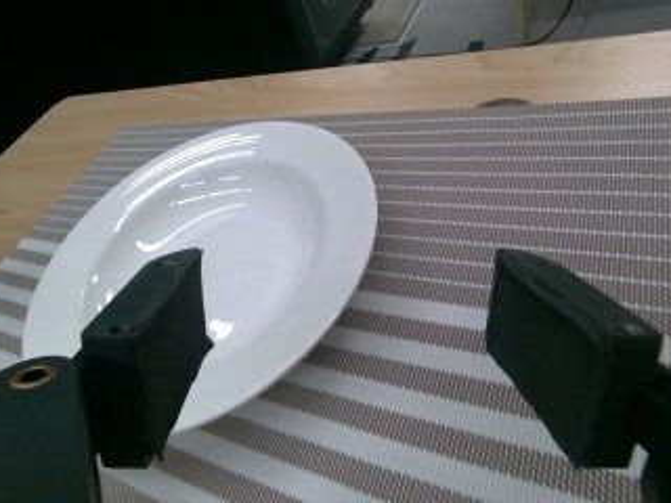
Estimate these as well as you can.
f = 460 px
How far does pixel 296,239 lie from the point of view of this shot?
10.3 inches.

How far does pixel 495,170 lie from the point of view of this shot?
10.4 inches.

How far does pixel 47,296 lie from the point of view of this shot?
10.3 inches.

